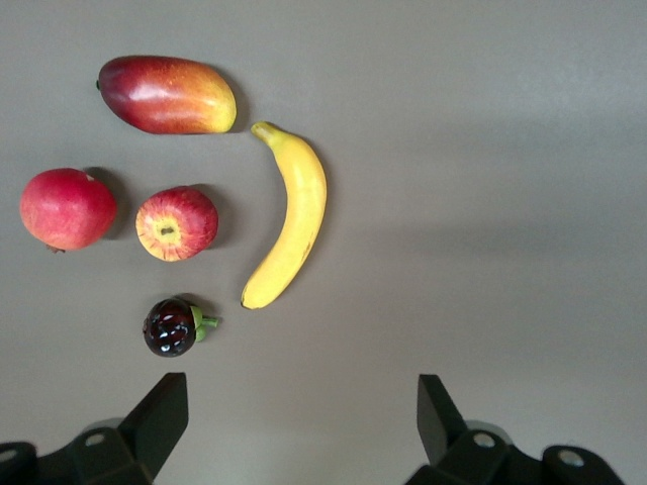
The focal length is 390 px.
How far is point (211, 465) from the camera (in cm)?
52.2
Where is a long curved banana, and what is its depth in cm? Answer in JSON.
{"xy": [299, 166], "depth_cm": 35.9}
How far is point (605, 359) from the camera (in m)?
0.434
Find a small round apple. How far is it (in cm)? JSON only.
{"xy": [176, 222], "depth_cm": 35.5}
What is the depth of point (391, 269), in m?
0.421
